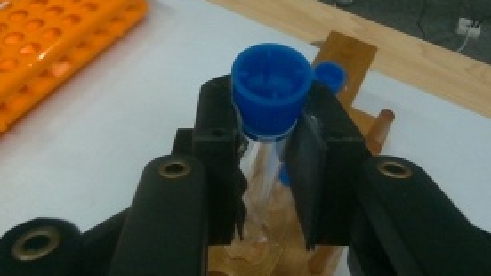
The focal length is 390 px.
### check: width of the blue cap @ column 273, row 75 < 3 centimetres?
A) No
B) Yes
B

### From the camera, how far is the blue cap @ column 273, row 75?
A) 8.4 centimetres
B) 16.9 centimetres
A

